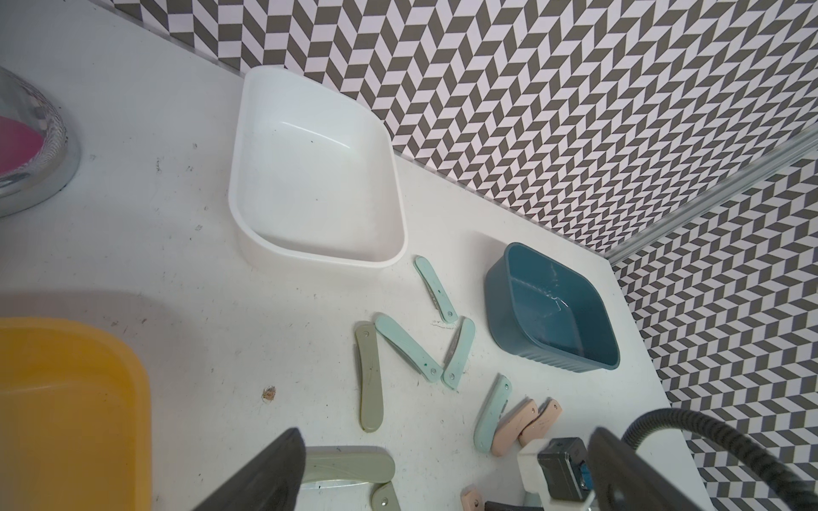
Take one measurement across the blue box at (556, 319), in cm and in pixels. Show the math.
Physical span ≈ 26.4 cm
Opposite edges: (484, 282), (619, 352)
Apparent span = √((619 − 484)² + (352 − 282)²) = 152 px
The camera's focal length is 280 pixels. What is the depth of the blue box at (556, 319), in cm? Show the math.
Depth = focal length × physical span / apparent span = 280 × 26.4 / 152 = 48.6 cm
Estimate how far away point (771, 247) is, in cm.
61.3
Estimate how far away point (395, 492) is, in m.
0.258
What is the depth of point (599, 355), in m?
0.509
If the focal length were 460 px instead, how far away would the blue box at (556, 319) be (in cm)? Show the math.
Depth = focal length × physical span / apparent span = 460 × 26.4 / 152 = 79.9 cm
